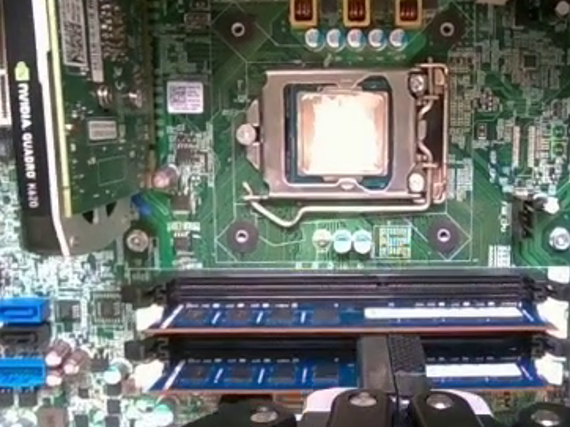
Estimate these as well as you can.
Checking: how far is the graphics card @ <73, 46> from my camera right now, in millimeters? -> 166 millimeters.
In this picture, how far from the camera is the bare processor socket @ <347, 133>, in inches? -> 8.7 inches.
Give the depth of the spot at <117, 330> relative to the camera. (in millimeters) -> 244 millimeters.
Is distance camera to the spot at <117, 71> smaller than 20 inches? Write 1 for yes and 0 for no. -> 1
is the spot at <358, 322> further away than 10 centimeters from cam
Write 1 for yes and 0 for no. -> 1
